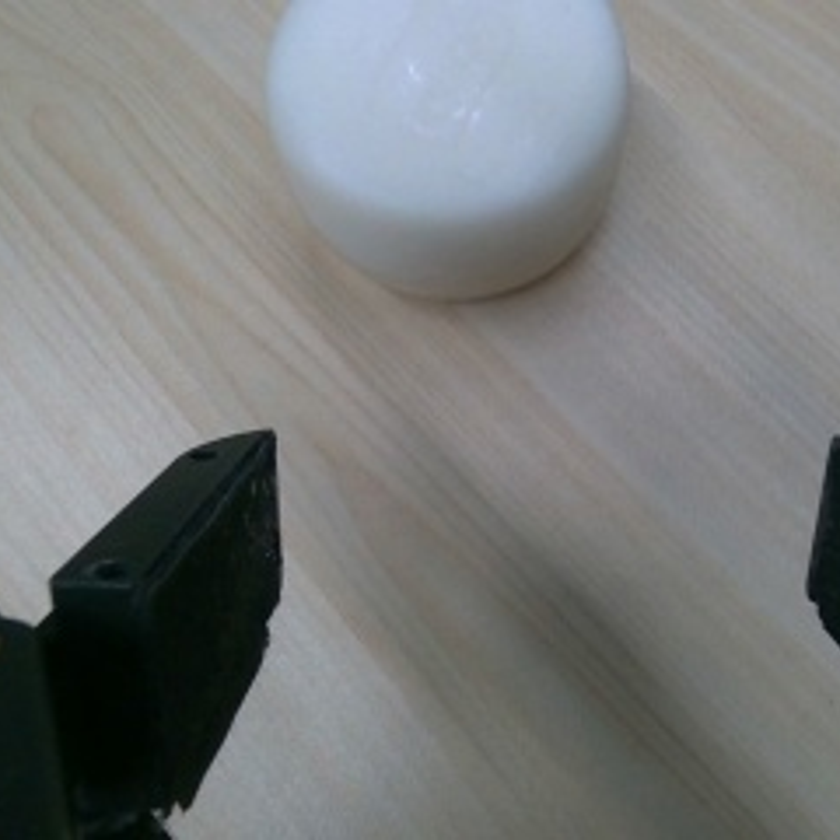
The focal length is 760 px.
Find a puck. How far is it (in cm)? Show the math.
Position in the image: (449, 134)
Opposite edges: (278, 150), (621, 150)
Size in the image = 621 − 278 = 343 px
Physical size ≈ 5.8 cm
Depth = focal length × physical size ÷ size in the image = 760 × 5.8 ÷ 343 = 12.9 cm
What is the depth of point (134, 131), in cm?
16.7
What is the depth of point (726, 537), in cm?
14.6
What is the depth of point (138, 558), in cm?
6.7
